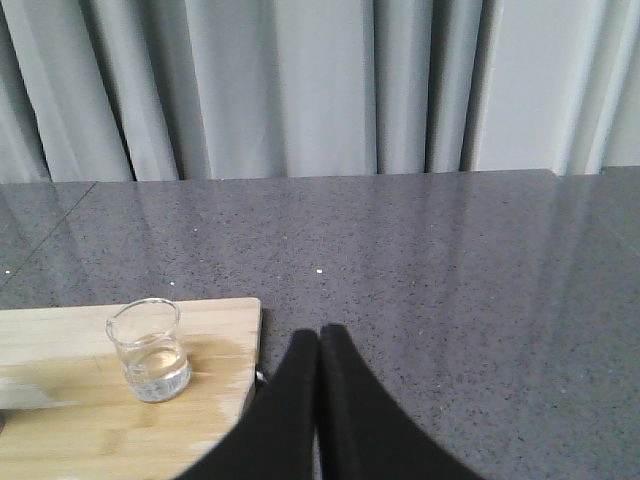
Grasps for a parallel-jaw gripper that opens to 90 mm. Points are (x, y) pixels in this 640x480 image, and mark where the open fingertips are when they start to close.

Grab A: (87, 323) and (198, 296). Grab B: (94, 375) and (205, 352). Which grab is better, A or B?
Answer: B

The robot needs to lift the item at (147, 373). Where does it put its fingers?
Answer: [[99, 364], [201, 337]]

